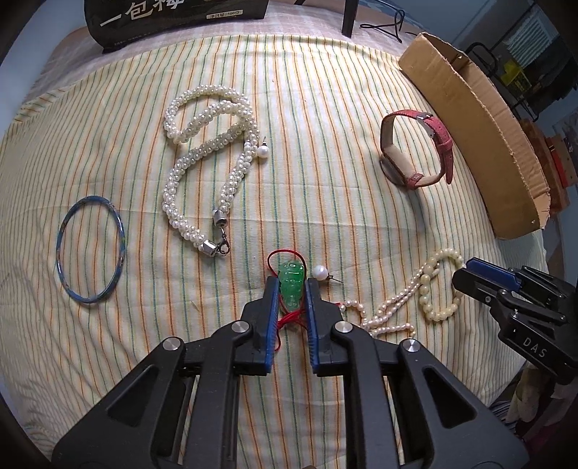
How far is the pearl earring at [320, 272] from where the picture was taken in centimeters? 12.5 centimeters
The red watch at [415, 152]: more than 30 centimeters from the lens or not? no
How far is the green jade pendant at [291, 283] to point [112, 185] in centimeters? 13.5 centimeters
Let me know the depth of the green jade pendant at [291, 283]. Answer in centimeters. 11.9 centimeters
